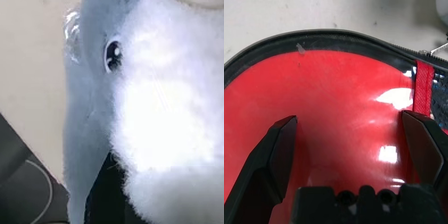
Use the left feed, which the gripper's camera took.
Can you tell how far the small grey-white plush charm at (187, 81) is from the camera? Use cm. The small grey-white plush charm at (187, 81) sits about 7.5 centimeters away.
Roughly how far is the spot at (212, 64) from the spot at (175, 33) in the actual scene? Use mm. About 8 millimeters apart.
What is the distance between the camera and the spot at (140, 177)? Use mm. The depth is 80 millimeters.
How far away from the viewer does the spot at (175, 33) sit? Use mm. It's about 75 millimeters away.
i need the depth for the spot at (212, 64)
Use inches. 2.9 inches.
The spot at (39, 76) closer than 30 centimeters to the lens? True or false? True
